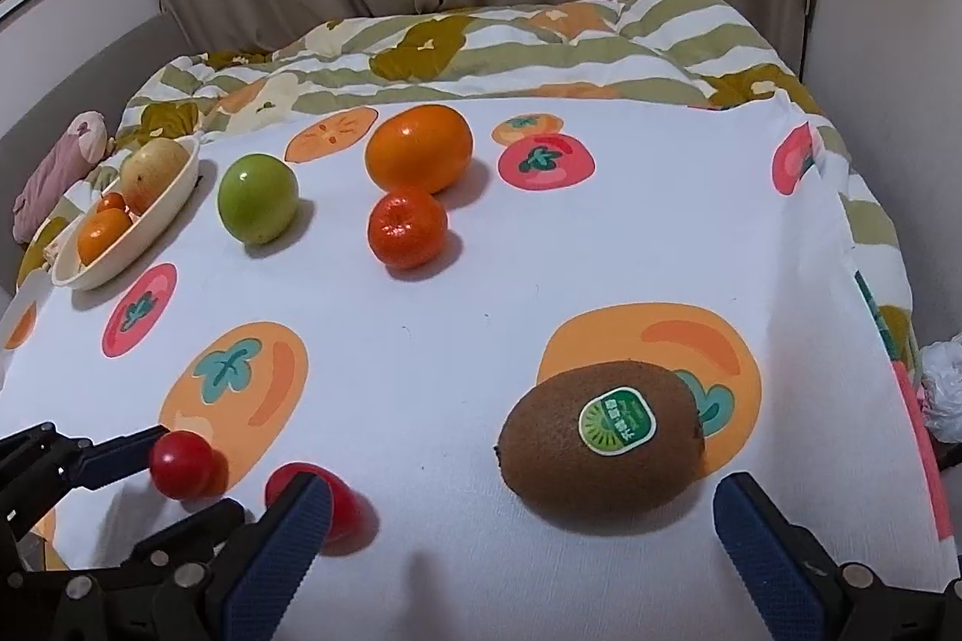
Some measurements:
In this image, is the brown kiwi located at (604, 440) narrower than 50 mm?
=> no
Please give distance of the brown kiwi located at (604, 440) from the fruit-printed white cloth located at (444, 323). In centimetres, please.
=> 10.3 cm
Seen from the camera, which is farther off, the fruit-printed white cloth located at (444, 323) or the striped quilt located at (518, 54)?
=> the striped quilt
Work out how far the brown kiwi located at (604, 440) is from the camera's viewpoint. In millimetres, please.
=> 122 mm
